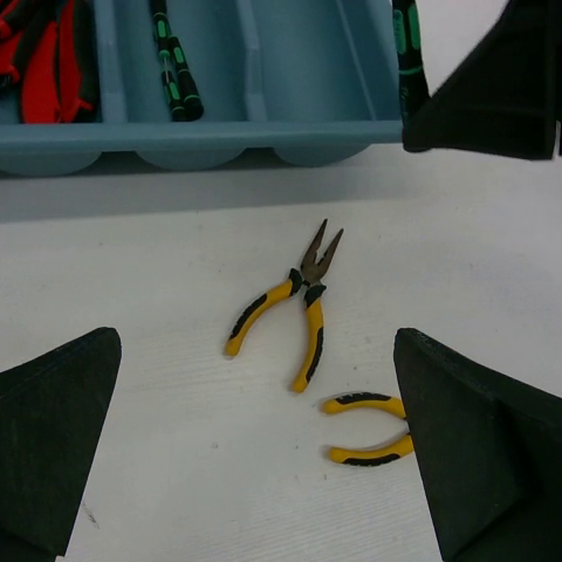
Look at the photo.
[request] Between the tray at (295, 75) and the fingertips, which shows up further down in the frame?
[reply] the fingertips
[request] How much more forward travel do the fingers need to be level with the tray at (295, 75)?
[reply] 38.4 cm
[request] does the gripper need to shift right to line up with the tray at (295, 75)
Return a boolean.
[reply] true
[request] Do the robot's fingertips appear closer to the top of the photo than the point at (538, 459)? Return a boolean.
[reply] true
